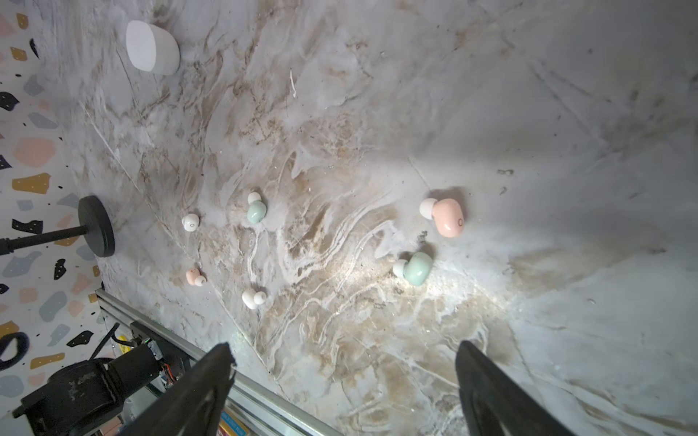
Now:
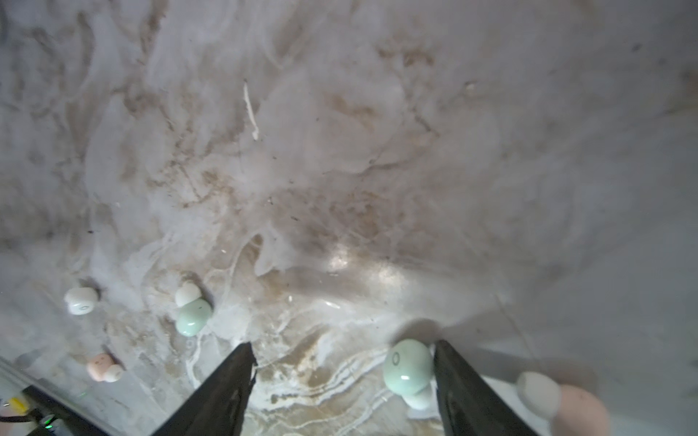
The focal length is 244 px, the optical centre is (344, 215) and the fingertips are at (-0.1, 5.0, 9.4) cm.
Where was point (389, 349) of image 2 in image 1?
[361, 209]
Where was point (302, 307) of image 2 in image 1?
[316, 194]
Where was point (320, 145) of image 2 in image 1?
[323, 93]
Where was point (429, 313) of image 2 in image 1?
[378, 178]
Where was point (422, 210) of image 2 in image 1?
[369, 117]
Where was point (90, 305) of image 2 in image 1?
[195, 224]
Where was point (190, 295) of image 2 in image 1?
[255, 197]
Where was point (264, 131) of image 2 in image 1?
[298, 92]
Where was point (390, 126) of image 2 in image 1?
[353, 78]
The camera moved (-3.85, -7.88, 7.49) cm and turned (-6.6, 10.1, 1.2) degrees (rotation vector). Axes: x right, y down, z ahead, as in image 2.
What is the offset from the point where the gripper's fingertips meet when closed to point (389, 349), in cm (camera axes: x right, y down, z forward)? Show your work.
Same point in image 1: (361, 209)
Lens distortion: small
With the camera's turn undone = (361, 209) rotated by (6.6, -10.1, -1.2) degrees = (317, 181)
Disparity in y = 181 − 349 = -168 px
Pixels from centre = 181 − 215 = -34 px
Depth = (focal length × move down − pixels from centre × move ahead) / disparity = (244 × (-7.88) − (-34) × 7.49) / (-168) = (-1922.72 − (-254.66)) / (-168) = -1668.06 / (-168) = 9.9 cm
Right of the camera ≈ 1.8 cm
Down from the camera ≈ 5.1 cm
From the fingertips = (right, down, depth) − fingertips = (1.8, 5.1, 9.9) − (-0.1, 5.0, 9.4) = (1.9, 0.1, 0.5) cm
Between the fingers? yes
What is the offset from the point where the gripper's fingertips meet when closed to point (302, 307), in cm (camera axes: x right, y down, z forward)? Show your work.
Same point in image 1: (316, 194)
Lens distortion: small
With the camera's turn undone = (316, 194) rotated by (6.6, -10.1, -1.2) degrees = (269, 165)
Disparity in y = 165 − 307 = -142 px
Pixels from centre = 165 − 215 = -50 px
Depth = (focal length × move down − pixels from centre × move ahead) / disparity = (244 × (-7.88) − (-50) × 7.49) / (-142) = (-1922.72 − (-374.5)) / (-142) = -1548.22 / (-142) = 10.9 cm
Right of the camera ≈ -1.9 cm
Down from the camera ≈ 3.9 cm
From the fingertips = (right, down, depth) − fingertips = (-1.9, 3.9, 10.9) − (-0.1, 5.0, 9.4) = (-1.8, -1.1, 1.5) cm
Between the fingers? no
